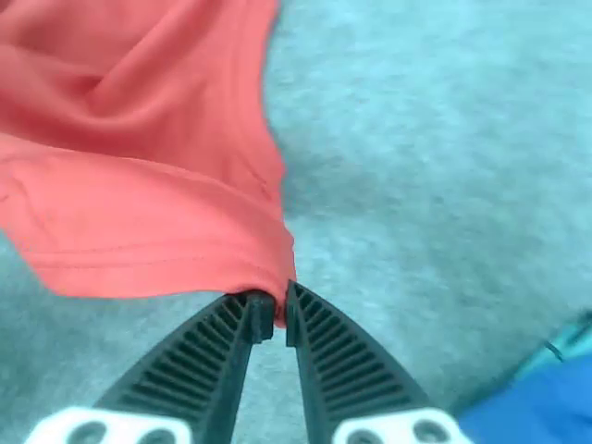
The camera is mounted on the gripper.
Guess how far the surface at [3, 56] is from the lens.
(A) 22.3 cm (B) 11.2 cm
A
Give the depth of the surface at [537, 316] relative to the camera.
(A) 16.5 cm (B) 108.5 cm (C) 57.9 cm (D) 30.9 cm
D
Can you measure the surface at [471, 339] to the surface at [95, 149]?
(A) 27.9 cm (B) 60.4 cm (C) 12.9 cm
A
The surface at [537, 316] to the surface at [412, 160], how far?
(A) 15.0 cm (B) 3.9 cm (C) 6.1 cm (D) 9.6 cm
A
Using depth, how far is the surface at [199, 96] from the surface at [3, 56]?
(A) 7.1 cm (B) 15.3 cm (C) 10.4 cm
C
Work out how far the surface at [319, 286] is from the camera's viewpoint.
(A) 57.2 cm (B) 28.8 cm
B
